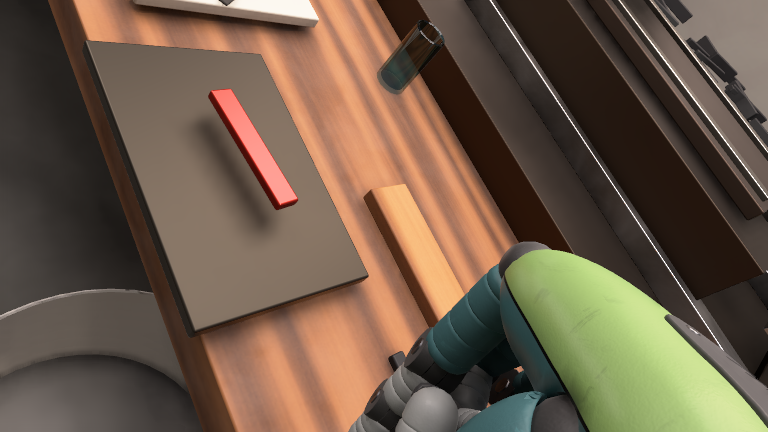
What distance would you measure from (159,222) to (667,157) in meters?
0.507

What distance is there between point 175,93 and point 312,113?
0.133 meters

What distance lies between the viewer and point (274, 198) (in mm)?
347

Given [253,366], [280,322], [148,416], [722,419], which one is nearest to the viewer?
[722,419]

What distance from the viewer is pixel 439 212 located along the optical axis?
1.666 feet

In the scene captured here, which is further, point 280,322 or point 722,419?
point 280,322

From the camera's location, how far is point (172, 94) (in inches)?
14.58

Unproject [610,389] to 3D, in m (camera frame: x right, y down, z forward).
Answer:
(0.037, 0.029, 0.085)

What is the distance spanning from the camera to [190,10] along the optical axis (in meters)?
0.436

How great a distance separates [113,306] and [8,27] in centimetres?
84.3

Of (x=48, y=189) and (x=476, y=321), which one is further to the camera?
(x=48, y=189)

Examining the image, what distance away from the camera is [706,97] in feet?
2.142

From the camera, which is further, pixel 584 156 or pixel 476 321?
pixel 584 156

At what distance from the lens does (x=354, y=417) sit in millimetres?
344

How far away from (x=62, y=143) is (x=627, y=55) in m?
1.122

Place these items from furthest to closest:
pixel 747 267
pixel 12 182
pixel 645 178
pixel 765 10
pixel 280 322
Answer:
pixel 765 10 → pixel 12 182 → pixel 645 178 → pixel 747 267 → pixel 280 322

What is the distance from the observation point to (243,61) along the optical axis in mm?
430

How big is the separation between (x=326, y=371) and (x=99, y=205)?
0.955 metres

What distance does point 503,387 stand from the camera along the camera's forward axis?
176 millimetres

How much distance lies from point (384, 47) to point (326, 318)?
0.364 m

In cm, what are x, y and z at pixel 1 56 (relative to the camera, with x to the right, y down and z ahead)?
(-85.6, -35.7, 114.6)

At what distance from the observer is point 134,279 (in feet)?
3.497

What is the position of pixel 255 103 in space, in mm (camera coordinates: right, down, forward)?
(-104, -91, 413)
